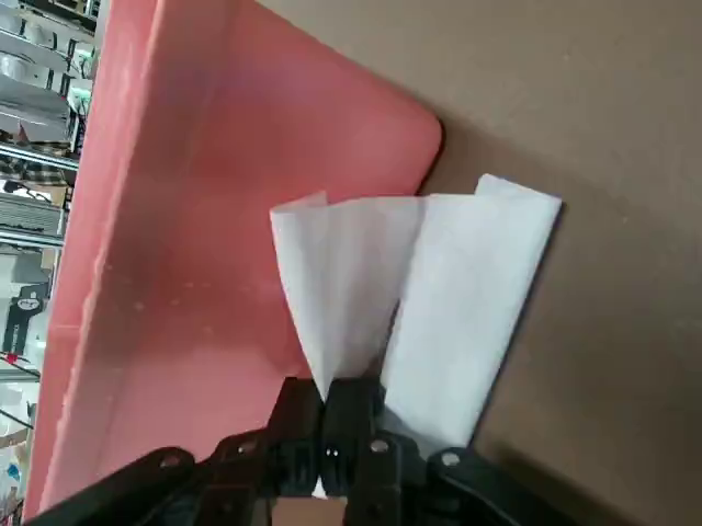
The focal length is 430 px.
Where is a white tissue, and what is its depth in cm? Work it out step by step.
Pixel: (456, 258)
Edge pixels: (276, 246), (510, 333)
Span in pixels = √((510 − 276)² + (333 − 246)²) = 250 px
True span ≈ 7.7 cm
Distance from the camera = focal length × true span ÷ span in pixels = 430 × 7.7 ÷ 250 = 13.2 cm
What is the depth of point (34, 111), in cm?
453.9
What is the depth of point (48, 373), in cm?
34.0
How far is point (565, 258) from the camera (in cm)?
11.8
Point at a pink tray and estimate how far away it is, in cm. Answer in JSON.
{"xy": [225, 117], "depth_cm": 11.2}
